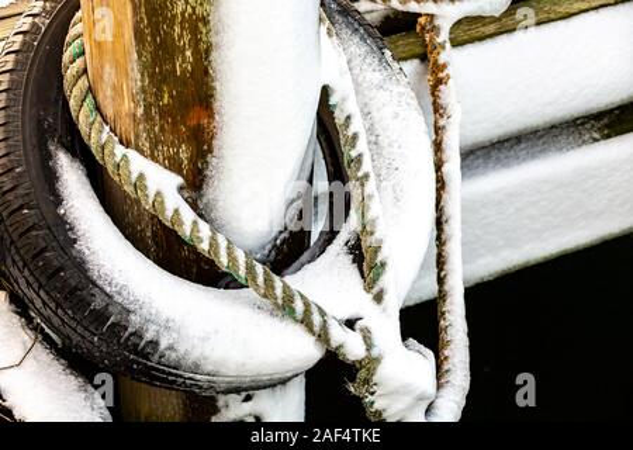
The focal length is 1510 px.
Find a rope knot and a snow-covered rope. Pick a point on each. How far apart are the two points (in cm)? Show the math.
Rope knot: at (397, 383), depth ≈ 189.6 cm
Snow-covered rope: at (256, 274), depth ≈ 176.9 cm
Gap across the image ≈ 22.2 cm
Depth gap = 189.6 - 176.9 = 12.7 cm
Straight-line distance = sqrt(gap across the image^2 + depth gap^2) = sqrt(22.2^2 + 12.7^2) = 25.6 cm
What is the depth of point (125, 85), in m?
1.763
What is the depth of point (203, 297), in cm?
178.6
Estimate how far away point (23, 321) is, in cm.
199.1
